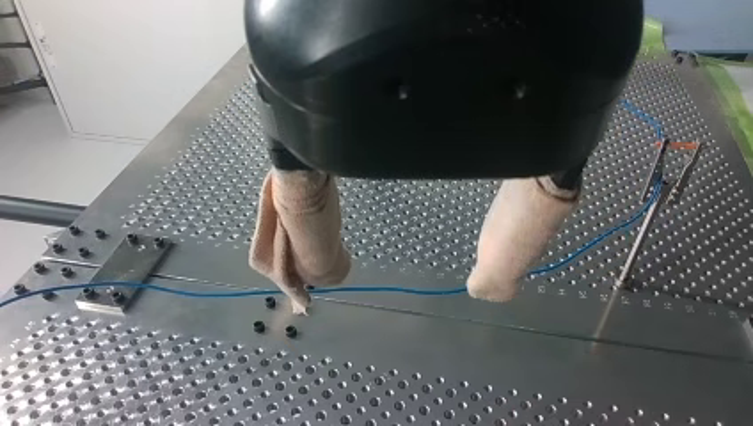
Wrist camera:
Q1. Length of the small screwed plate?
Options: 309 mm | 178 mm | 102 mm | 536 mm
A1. 102 mm

